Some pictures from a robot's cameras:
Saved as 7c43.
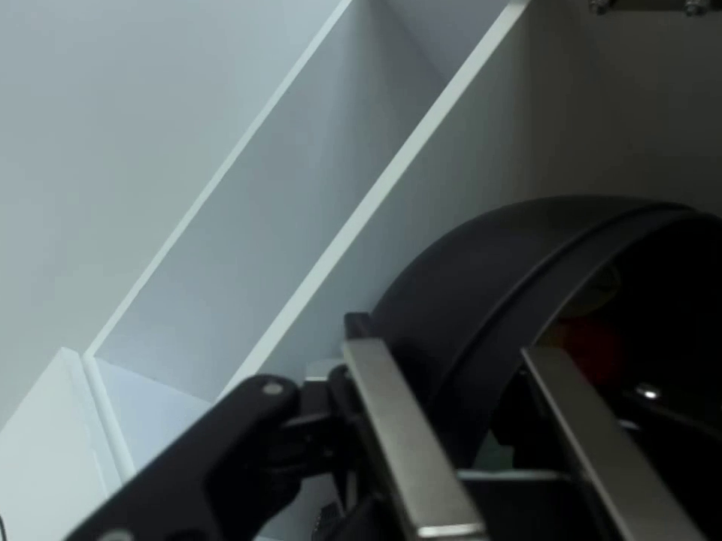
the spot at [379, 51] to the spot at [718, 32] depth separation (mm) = 121
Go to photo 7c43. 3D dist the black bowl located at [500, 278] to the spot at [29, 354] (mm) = 298
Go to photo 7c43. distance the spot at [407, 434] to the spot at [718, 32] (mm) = 167
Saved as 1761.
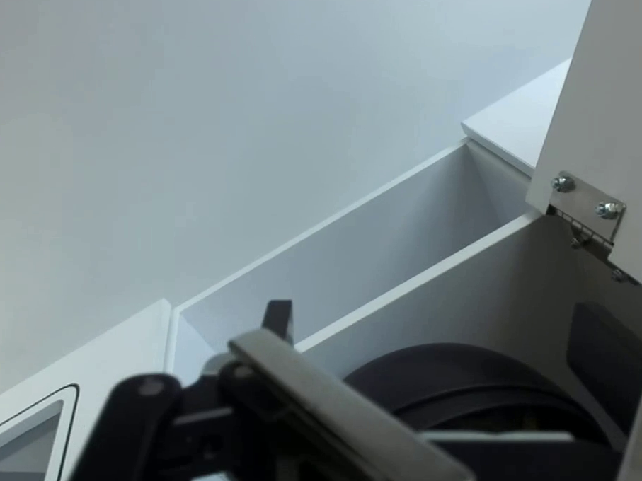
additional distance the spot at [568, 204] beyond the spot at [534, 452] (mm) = 148
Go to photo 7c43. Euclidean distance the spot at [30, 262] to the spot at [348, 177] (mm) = 191
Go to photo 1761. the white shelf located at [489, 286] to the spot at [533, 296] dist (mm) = 29
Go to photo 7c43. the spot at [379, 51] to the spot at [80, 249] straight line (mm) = 207
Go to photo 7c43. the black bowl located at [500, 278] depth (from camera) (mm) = 163
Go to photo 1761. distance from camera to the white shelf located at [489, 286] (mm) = 279
